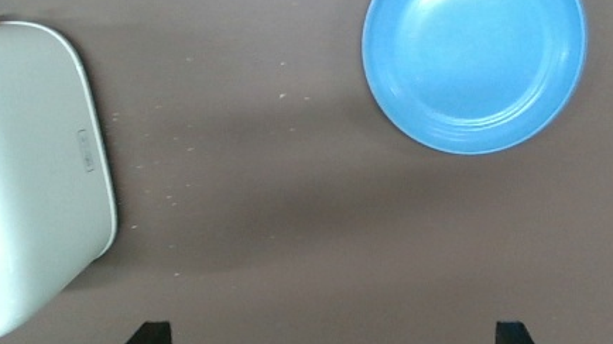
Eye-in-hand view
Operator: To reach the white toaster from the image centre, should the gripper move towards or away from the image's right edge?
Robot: away from
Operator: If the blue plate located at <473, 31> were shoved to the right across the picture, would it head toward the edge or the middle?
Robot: the edge
